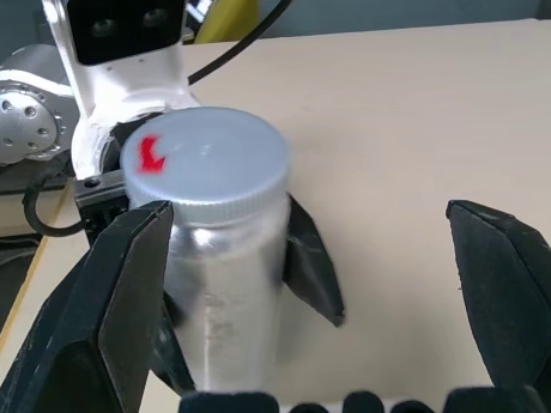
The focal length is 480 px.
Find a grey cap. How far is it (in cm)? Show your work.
Position in the image: (217, 161)
Edge pixels: (121, 165), (289, 165)
Size in the image = 289 - 121 = 168 px
Real size: about 5.2 cm
Distance from the camera = focal length * real size / size in the image = 480 * 5.2 / 168 = 14.9 cm
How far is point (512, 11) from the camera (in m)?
1.406
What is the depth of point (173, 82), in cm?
21.0
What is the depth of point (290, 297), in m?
0.309
